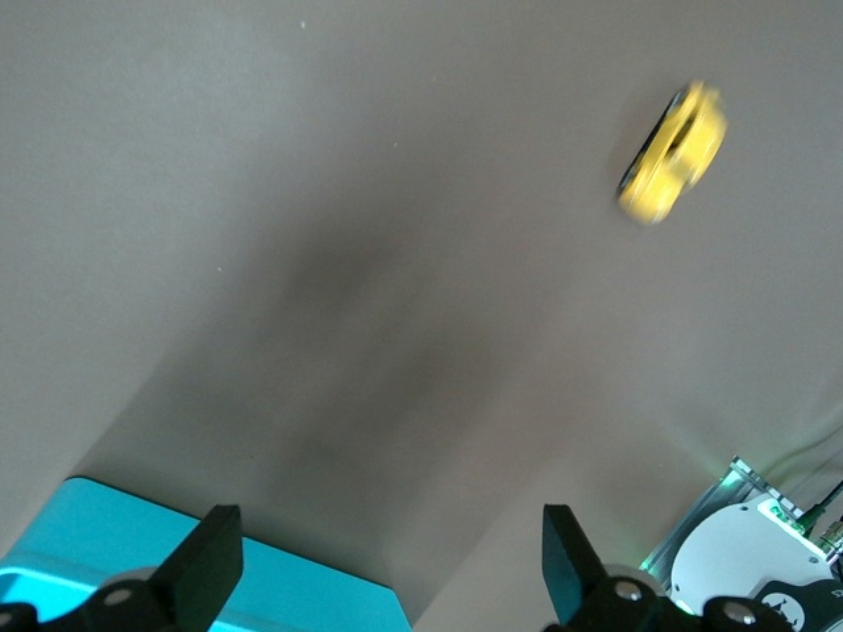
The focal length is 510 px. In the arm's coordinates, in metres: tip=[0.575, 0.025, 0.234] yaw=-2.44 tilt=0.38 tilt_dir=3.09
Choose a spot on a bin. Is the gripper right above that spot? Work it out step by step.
Bin: at (290, 587)
Spot straight below the gripper: (320, 305)
Gap right in the picture: about -0.047 m
Gap up in the picture: about -0.213 m
Picture right, in the arm's axes = (cos(yaw), sin(yaw)) = (cos(-2.44), sin(-2.44)) = (-0.764, -0.645)
Picture up, in the arm's axes = (-sin(yaw), cos(yaw)) = (0.645, -0.764)
Move = gap right * picture right + gap up * picture up = -0.047 * (-0.764, -0.645) + (-0.213) * (0.645, -0.764) = (-0.101, 0.193) m
Target = tip + move = (0.575, 0.025) + (-0.101, 0.193) = (0.474, 0.218) m
Length of the move = sqrt((-0.101)^2 + 0.193^2) = 0.218 m
Lined up (within 0.02 m)? 0.218 >= 0.02, so no
